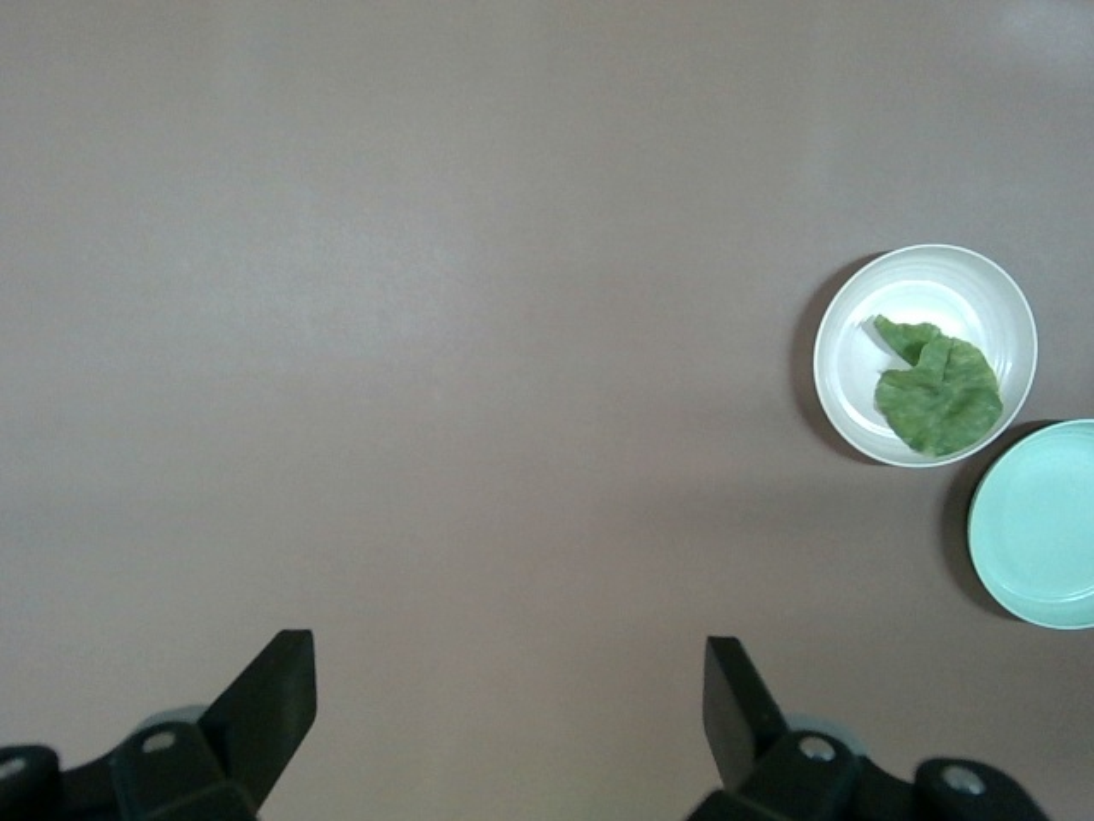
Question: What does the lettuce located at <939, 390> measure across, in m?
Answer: 0.109 m

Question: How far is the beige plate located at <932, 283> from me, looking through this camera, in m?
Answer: 0.594 m

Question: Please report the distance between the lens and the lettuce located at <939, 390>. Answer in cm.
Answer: 59.9 cm

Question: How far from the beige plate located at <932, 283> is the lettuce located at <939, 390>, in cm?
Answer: 9.8 cm

